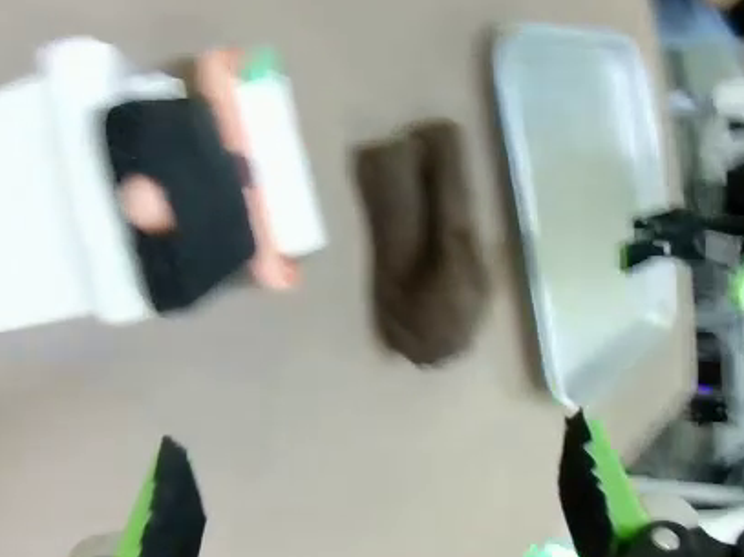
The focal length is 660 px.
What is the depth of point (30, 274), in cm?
25.9
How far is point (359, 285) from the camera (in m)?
0.446
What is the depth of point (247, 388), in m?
0.385
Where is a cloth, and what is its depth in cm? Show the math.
Pixel: (425, 241)
Endpoints: (406, 129), (439, 364)
Size in pixels = sqrt((439 - 406)**2 + (364 - 129)**2) = 237 px
Actual size ~ 17.3 cm
Distance from the camera = focal length * actual size / size in pixels = 660 * 17.3 / 237 = 48.2 cm
